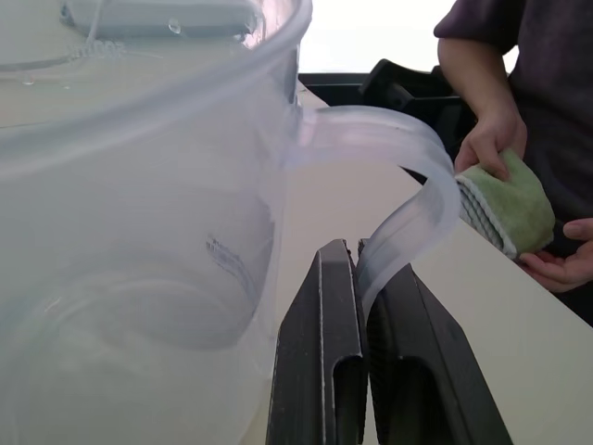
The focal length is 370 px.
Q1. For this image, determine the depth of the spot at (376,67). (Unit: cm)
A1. 70.8 centimetres from the camera.

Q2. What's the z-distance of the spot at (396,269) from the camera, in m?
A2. The camera is 0.070 metres from the spot at (396,269).

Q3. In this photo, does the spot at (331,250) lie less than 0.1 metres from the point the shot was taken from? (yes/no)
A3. Yes

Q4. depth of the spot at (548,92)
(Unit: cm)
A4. Roughly 46.9 centimetres from the viewpoint.

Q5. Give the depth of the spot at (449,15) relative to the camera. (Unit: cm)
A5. The depth is 59.5 centimetres.

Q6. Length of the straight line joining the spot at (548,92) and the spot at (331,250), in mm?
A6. Looks like 533 millimetres.

